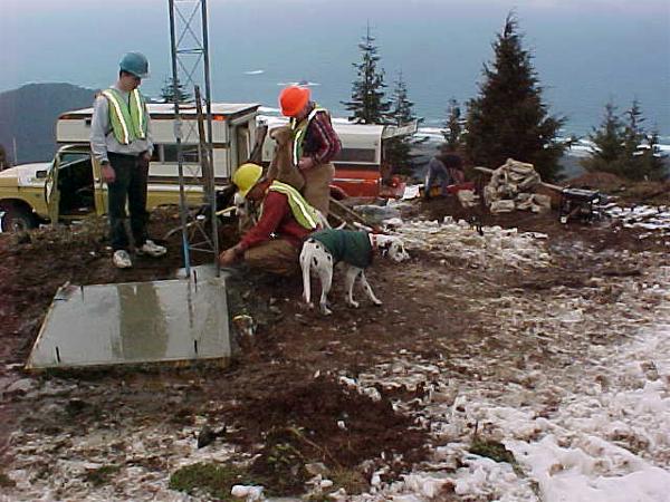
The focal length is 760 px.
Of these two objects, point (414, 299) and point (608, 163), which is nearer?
point (414, 299)

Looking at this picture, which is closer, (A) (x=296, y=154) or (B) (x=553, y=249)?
(A) (x=296, y=154)

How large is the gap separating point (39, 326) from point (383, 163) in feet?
37.1

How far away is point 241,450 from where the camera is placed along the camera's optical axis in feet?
15.2

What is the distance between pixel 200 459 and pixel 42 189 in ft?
31.6

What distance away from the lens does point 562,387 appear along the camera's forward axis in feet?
18.3

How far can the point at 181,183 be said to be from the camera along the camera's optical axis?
7.37 metres

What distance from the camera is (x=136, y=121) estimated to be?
24.5 feet

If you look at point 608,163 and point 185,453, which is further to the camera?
point 608,163

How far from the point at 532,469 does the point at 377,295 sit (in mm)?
3330

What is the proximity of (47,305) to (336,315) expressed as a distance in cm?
275

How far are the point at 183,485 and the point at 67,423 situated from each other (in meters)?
1.22

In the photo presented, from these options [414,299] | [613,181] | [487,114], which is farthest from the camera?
[487,114]

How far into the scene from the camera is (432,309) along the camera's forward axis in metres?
7.27

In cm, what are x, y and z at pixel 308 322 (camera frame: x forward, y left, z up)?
(671, 23, -64)

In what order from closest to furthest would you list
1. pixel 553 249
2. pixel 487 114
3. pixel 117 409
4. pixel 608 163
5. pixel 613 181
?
1. pixel 117 409
2. pixel 553 249
3. pixel 613 181
4. pixel 487 114
5. pixel 608 163

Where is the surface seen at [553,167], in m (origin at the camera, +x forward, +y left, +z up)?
(23.94, -6.90, 2.63)

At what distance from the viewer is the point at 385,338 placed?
6477mm

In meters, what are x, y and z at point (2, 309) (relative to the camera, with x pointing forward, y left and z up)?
(7.10, 3.11, -0.55)

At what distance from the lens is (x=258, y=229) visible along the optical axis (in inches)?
282

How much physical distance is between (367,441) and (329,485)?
54cm

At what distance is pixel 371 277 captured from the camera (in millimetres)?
8148

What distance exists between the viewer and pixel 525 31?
2495cm
